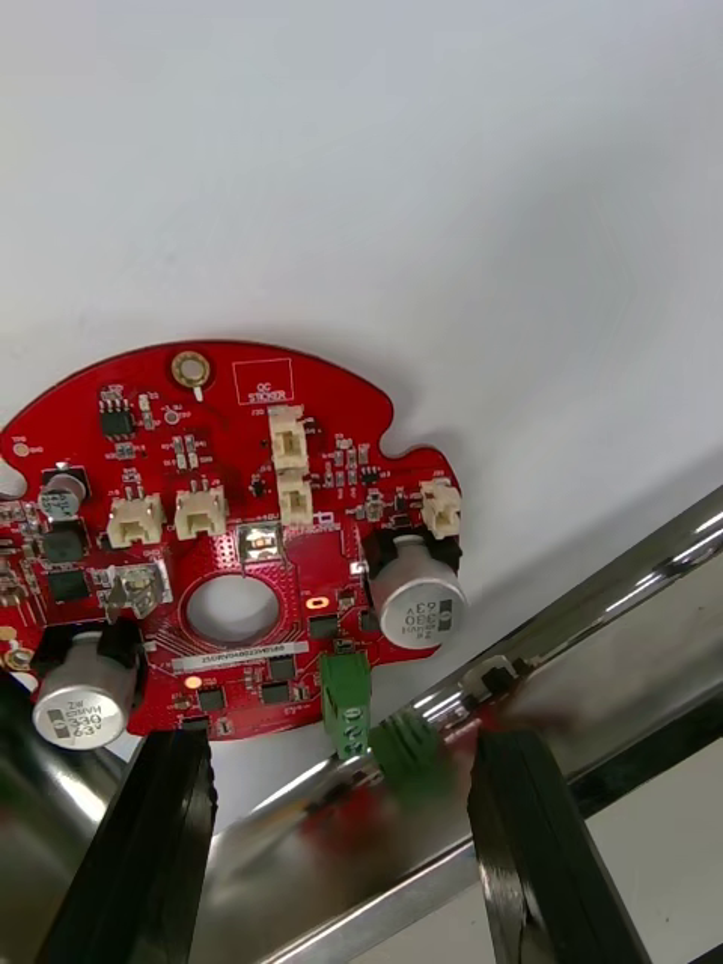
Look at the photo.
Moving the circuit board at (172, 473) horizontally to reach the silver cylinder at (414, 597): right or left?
Right.
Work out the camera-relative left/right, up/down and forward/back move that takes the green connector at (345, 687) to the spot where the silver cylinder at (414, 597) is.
0.5 inches right, 0.9 inches up, 0.7 inches back.
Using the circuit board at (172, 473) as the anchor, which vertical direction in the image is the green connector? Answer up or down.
Down.
